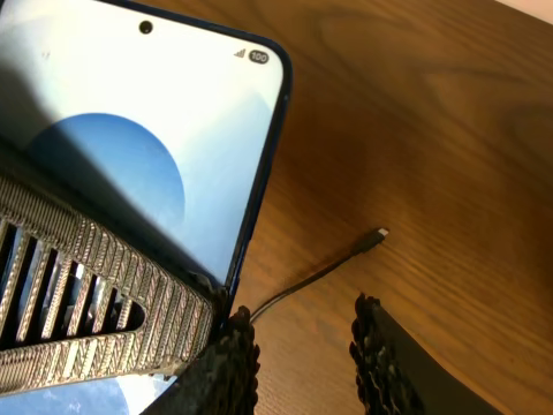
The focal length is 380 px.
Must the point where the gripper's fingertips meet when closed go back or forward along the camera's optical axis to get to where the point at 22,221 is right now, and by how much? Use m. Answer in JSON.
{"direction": "back", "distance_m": 0.020}

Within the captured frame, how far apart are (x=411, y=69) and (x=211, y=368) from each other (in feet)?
1.112

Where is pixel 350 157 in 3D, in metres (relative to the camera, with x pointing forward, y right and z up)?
(0.325, 0.065, 0.044)

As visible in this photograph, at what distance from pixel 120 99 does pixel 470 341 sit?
29.7 cm

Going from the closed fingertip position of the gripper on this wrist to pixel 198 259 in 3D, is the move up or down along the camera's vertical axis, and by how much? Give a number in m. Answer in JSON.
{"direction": "up", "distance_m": 0.022}

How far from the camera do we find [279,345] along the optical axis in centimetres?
29.5

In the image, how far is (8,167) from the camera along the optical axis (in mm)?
75

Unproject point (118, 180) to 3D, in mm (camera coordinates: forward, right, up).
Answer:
(90, -38, 6)

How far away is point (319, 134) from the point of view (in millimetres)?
333

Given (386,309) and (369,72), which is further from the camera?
(369,72)

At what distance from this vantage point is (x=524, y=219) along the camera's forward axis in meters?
0.299

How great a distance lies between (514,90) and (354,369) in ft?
1.132

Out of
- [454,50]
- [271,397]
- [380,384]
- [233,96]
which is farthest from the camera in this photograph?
[454,50]

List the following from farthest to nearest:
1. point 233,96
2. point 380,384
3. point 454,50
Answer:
point 454,50 → point 233,96 → point 380,384

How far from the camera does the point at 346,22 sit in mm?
356

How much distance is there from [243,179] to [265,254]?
231 mm

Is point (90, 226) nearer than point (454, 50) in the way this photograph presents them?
Yes

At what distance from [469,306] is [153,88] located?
0.288 metres

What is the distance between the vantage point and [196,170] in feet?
0.286

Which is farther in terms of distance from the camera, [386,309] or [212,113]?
[386,309]

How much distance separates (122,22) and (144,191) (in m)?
0.041

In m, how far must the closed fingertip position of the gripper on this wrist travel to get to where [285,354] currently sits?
0.214

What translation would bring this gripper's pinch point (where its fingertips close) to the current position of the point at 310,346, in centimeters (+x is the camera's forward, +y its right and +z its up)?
(19.7, 2.4, -7.4)

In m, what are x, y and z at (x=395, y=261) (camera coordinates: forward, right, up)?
(0.301, 0.097, -0.043)

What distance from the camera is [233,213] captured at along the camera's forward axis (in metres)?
0.086

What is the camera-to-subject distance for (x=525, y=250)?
0.962 feet

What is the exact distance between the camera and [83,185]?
0.092m
